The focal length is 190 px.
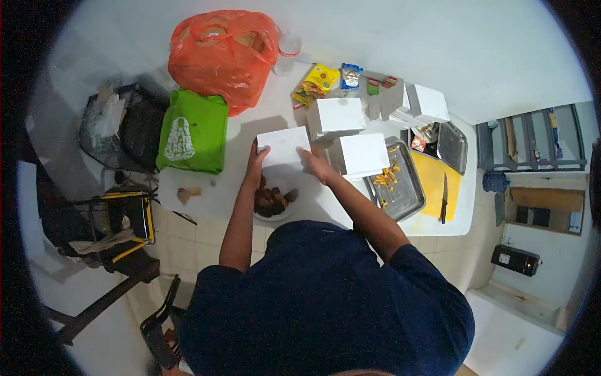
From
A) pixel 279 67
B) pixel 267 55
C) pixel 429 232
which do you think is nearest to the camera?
pixel 267 55

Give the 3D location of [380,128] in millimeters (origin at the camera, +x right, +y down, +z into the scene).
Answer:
(326, -280, 848)

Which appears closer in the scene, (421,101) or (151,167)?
(421,101)

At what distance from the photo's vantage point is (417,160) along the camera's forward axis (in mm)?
845

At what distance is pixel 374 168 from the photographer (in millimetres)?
601

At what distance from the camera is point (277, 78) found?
2.369 ft

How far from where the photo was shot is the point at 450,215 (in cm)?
89.7

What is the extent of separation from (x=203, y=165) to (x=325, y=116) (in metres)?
0.47

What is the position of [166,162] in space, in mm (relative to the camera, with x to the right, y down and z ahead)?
(-529, -89, 549)

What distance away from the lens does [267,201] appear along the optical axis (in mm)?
712

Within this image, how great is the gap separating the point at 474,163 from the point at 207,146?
1.52 meters

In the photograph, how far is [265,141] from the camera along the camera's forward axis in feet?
1.93

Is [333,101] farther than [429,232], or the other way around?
[429,232]

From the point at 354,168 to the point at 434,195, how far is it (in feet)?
1.97

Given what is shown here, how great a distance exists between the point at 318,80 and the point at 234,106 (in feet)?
1.21

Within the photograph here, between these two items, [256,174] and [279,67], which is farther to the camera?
[279,67]

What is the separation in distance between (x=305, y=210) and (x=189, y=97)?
2.035 feet

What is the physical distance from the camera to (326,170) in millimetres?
532

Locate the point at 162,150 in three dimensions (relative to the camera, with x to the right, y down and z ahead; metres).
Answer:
(-0.543, -0.135, 0.537)

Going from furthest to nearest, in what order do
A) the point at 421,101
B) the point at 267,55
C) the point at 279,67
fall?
the point at 279,67 → the point at 421,101 → the point at 267,55

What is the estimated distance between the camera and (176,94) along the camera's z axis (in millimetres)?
524

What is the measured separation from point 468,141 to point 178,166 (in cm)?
158.1

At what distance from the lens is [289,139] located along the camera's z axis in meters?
0.59
